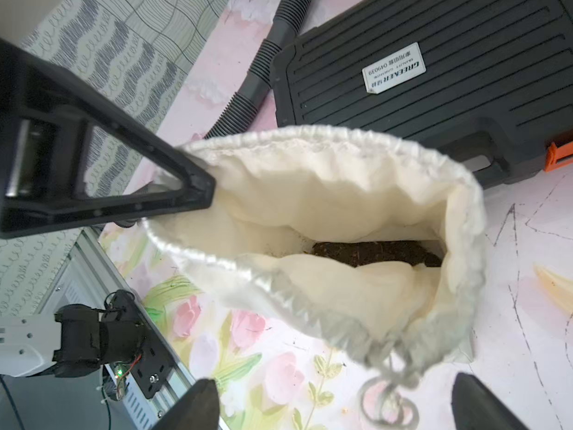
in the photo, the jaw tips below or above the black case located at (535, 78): Below.
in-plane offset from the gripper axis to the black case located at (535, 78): Right 19.3 cm, up 6.6 cm.
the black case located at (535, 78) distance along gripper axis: 26.3 cm.
